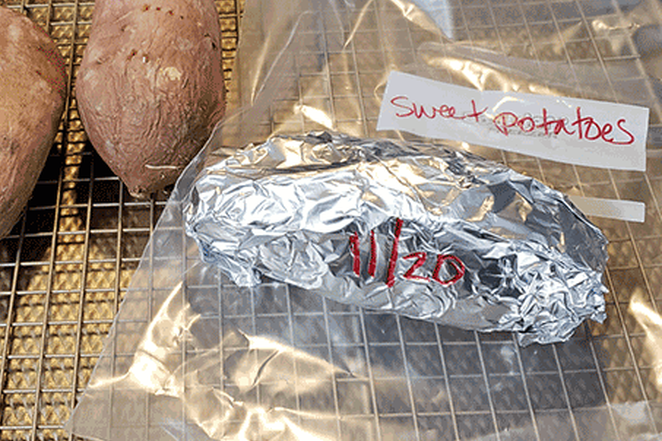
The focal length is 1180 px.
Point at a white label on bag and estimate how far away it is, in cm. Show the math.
Position in the image: (519, 121)
Edges: (382, 101), (645, 142)
Span in pixels = sqrt((645 - 382)^2 + (142 - 101)^2) = 266 px
Real span: about 12.4 cm
Distance from the camera = focal length * real span / span in pixels = 1180 * 12.4 / 266 = 55.0 cm
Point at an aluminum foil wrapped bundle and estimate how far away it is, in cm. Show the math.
Position in the image: (401, 232)
Edges: (190, 189), (602, 270)
Span in pixels = sqrt((602 - 190)^2 + (270 - 189)^2) = 420 px
Real span: about 17.7 cm
Distance from the camera = focal length * real span / span in pixels = 1180 * 17.7 / 420 = 49.7 cm
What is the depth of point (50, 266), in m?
0.56
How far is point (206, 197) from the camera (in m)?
0.51
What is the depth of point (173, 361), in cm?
51.4
